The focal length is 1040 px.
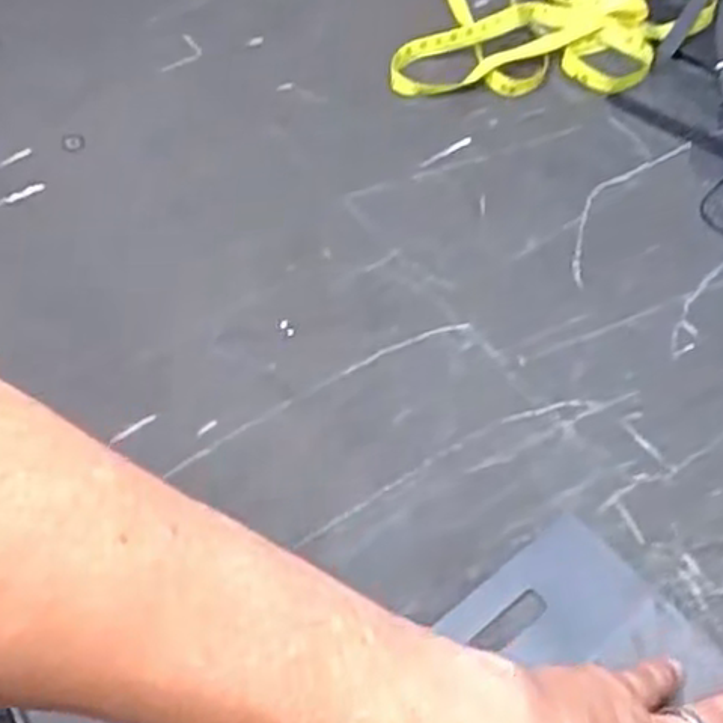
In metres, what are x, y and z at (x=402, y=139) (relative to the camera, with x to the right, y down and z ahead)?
(0.025, -0.133, 0.618)

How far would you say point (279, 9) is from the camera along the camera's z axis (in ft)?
2.31

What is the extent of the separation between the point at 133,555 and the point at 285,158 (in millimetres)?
413

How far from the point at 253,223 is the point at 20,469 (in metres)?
0.38

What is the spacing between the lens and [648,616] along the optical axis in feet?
1.44

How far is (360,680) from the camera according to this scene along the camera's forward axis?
259 mm

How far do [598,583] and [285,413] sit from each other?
0.522 feet

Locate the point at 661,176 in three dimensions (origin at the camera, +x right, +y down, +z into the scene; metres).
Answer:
(0.176, -0.108, 0.607)

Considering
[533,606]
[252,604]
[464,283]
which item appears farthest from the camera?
[464,283]

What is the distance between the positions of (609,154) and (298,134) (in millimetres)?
186

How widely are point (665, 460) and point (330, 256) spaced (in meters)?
0.20

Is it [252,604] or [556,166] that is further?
[556,166]

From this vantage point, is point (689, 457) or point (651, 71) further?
point (651, 71)

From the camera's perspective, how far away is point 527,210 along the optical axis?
584 millimetres

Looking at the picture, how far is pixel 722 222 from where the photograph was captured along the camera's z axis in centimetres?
58.5

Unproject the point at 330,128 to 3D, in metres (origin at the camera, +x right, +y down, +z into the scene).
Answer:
(-0.019, -0.142, 0.628)

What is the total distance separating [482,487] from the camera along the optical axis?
1.560ft

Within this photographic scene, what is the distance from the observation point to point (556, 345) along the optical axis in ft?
1.73

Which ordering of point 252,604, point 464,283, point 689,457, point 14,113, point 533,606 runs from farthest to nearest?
1. point 14,113
2. point 464,283
3. point 689,457
4. point 533,606
5. point 252,604

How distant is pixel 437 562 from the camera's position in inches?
17.83

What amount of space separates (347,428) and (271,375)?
0.05m

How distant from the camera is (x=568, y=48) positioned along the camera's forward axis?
0.65 metres
